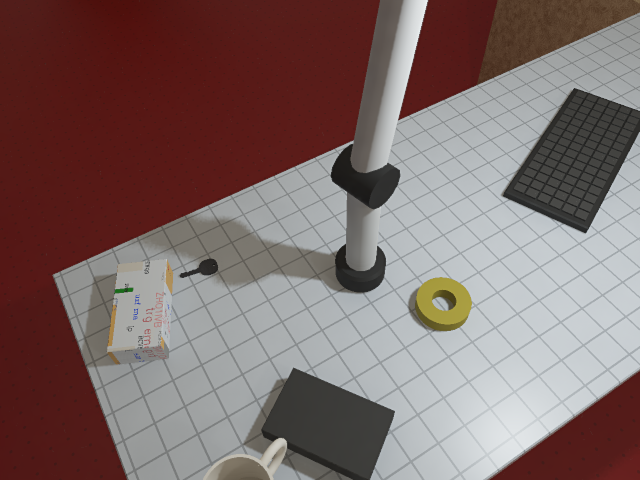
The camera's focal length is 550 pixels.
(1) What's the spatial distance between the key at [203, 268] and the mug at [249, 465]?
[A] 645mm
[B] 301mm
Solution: B
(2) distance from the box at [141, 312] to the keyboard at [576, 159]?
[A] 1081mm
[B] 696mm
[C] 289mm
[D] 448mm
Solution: B
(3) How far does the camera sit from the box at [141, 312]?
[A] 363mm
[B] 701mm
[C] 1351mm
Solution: B
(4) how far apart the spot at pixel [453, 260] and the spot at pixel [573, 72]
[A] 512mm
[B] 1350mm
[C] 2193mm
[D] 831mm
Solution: A
